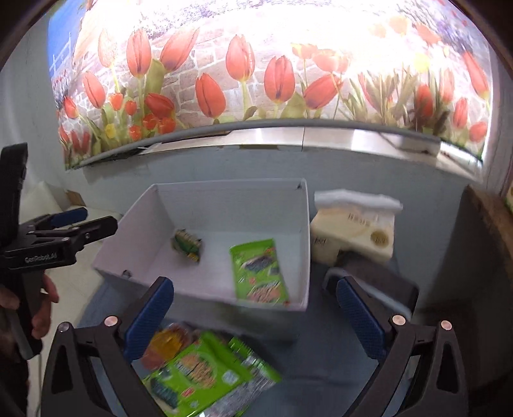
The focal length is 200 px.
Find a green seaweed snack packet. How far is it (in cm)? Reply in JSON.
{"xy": [259, 280], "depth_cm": 28.8}
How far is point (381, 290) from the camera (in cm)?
19.1
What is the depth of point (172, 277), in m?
0.322
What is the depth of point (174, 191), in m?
0.352
